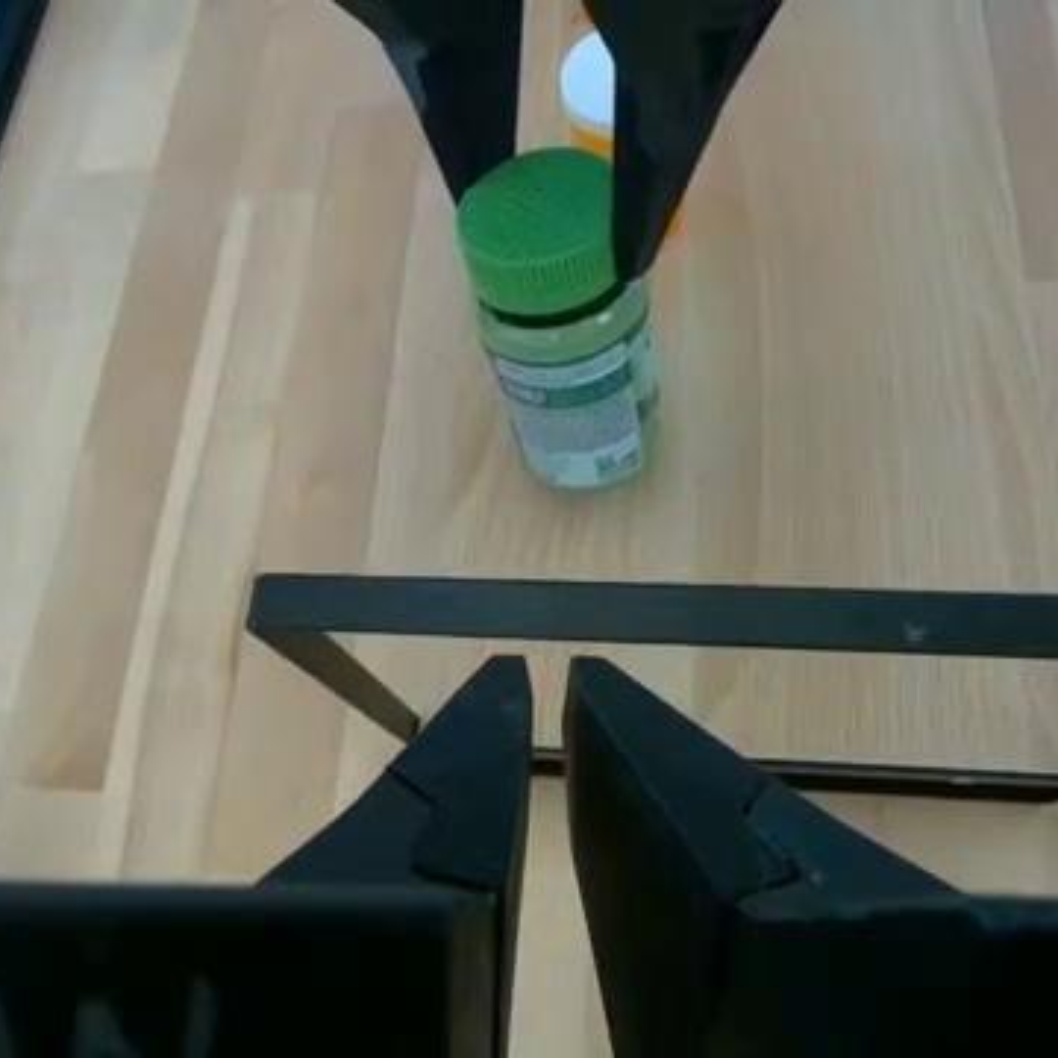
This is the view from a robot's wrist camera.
Does the green cap near x=533, y=207 measure more than 6 cm in width? (Y/N)
N
Is the 10 cm finger gap too small to fit the green-capped medicine bottle near x=565, y=339? (Y/N)
N
With respect to the green-capped medicine bottle near x=565, y=339, what is the relative position of the green cap near x=533, y=207 along the camera's left/right, up/down and forward/back axes? Give it in centimeters.
0.9 cm left, 3.0 cm up, 1.2 cm back
